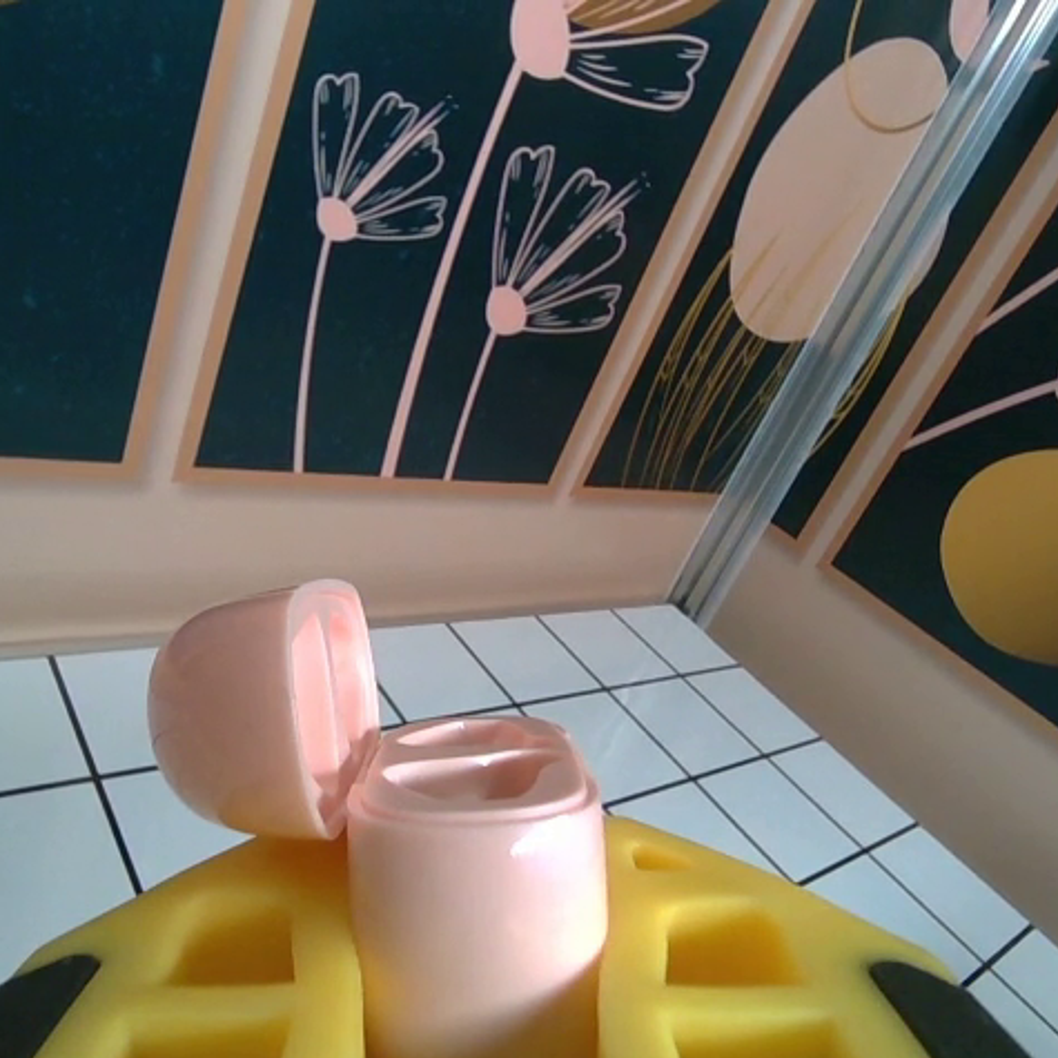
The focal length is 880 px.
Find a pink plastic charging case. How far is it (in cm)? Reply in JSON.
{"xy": [473, 823], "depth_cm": 6.3}
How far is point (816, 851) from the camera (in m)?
0.629
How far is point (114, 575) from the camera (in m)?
0.552
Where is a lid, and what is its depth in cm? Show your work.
Location: (266, 684)
Opposite edges: (263, 595), (263, 834)
Size in the image = 834 - 595 = 239 px
Real size: about 2.0 cm
Distance from the camera = focal length * real size / size in the image = 880 * 2.0 / 239 = 7.4 cm
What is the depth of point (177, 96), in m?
0.419
